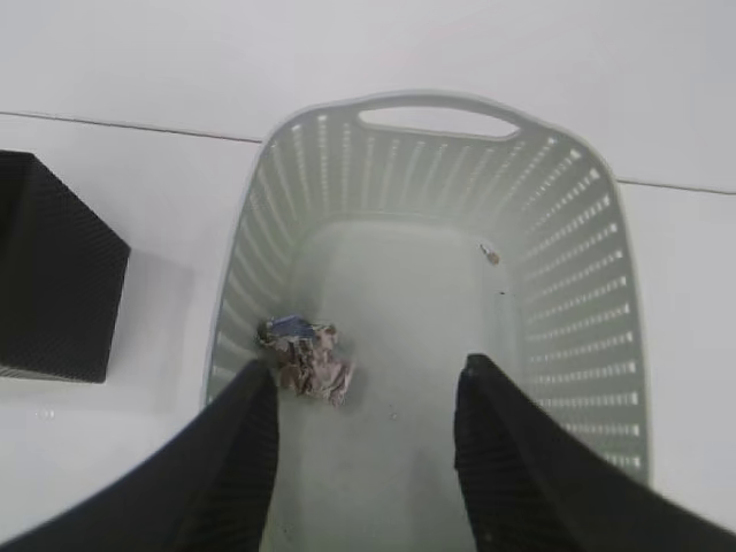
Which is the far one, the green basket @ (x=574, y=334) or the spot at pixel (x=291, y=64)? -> The spot at pixel (x=291, y=64) is farther.
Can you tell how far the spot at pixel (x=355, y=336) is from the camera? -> Maybe 29.1 centimetres.
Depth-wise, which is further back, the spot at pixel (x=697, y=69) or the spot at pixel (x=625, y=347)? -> The spot at pixel (x=697, y=69) is further away.
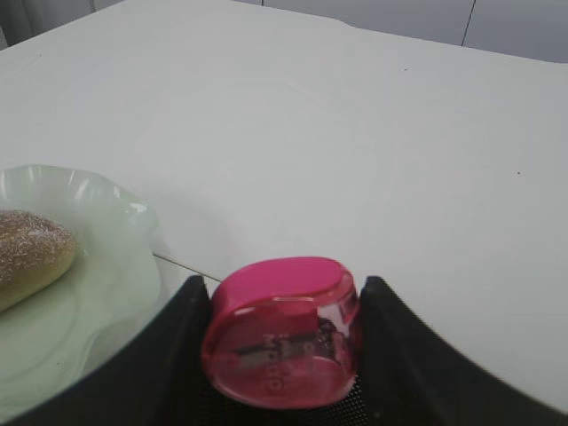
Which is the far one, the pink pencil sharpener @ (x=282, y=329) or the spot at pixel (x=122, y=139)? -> The spot at pixel (x=122, y=139) is farther.
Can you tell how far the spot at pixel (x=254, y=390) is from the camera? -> Maybe 10.8 centimetres.
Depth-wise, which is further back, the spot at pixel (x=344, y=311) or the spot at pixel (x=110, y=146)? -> The spot at pixel (x=110, y=146) is further away.
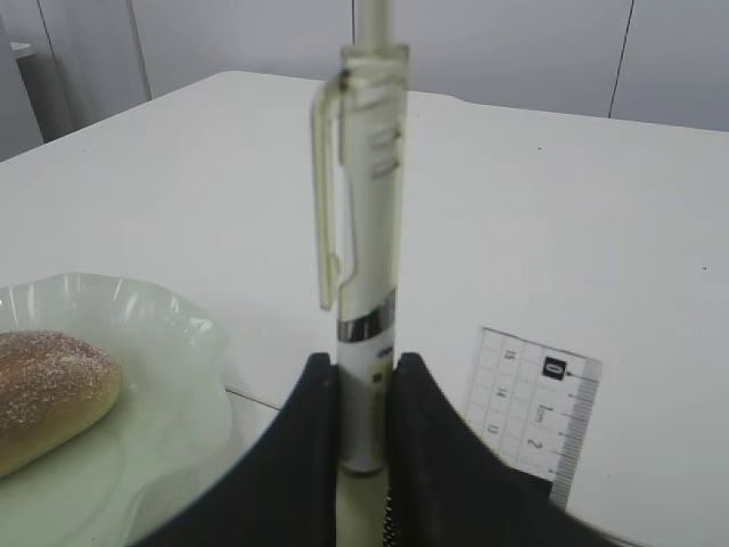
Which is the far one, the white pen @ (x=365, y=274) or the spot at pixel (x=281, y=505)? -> The white pen @ (x=365, y=274) is farther.
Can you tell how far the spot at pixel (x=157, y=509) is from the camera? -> Maybe 26.6 centimetres.
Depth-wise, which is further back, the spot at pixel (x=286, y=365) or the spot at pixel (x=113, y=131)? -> The spot at pixel (x=113, y=131) is further away.
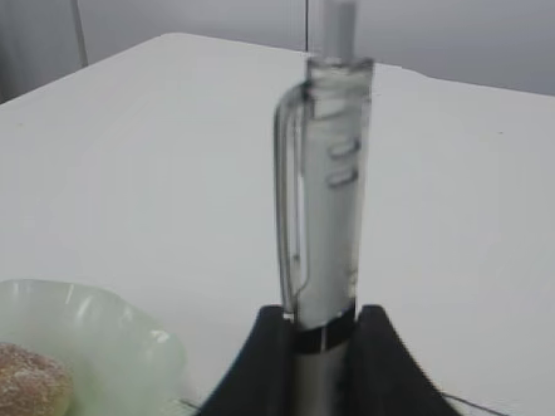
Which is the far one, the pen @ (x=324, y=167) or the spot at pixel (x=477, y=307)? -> The spot at pixel (x=477, y=307) is farther.
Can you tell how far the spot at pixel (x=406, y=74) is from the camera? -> Maybe 81.4 centimetres.
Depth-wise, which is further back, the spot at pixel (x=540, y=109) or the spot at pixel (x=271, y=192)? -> The spot at pixel (x=540, y=109) is further away.
